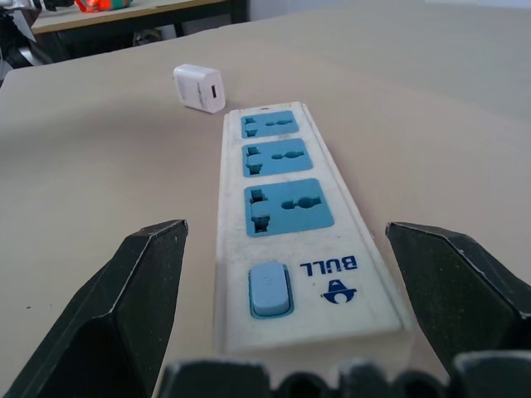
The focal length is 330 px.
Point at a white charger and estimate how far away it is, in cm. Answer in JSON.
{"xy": [199, 89], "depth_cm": 31.1}
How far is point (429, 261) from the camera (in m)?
0.082
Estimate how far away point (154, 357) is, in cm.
7.2
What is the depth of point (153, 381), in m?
0.070
